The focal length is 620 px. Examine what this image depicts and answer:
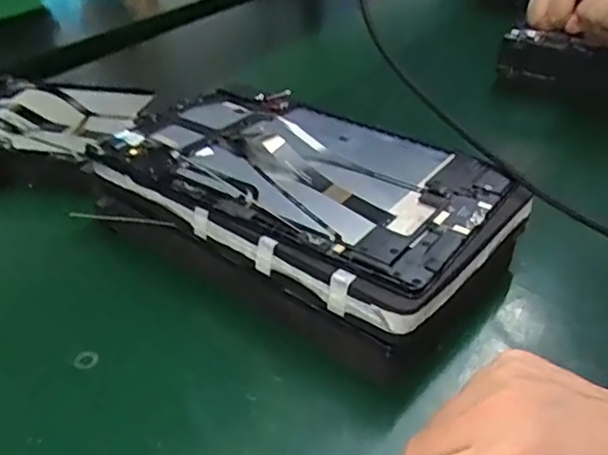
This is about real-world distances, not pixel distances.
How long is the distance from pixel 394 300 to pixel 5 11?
105.3cm

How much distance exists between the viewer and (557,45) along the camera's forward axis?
602 millimetres

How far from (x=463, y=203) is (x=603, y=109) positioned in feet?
1.055

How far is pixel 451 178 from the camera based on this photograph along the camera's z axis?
1.214ft

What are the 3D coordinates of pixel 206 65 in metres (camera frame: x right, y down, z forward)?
(-0.295, -0.489, 1.883)

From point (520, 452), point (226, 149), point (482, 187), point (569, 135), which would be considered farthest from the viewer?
point (569, 135)

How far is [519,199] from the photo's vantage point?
1.210ft

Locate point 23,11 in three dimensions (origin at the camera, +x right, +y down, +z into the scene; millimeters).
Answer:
(-487, -376, 1097)

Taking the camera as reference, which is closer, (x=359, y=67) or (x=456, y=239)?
(x=456, y=239)

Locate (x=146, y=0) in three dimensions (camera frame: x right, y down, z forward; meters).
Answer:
(-0.376, -0.544, 1.498)

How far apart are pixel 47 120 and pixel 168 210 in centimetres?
21.3

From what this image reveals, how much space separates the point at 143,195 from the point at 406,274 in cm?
17.6

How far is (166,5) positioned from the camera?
4.944 feet

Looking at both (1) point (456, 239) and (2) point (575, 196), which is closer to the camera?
(1) point (456, 239)

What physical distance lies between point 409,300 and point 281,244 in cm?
7.6

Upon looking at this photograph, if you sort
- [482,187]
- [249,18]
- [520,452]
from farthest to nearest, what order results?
1. [249,18]
2. [482,187]
3. [520,452]

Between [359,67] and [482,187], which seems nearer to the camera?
[482,187]

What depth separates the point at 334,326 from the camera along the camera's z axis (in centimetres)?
31.8

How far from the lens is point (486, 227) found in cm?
33.7

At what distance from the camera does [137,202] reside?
39.1 cm

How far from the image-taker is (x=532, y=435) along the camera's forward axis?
182 millimetres

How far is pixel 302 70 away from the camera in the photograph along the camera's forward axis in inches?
74.56

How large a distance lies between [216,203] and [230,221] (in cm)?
1.4
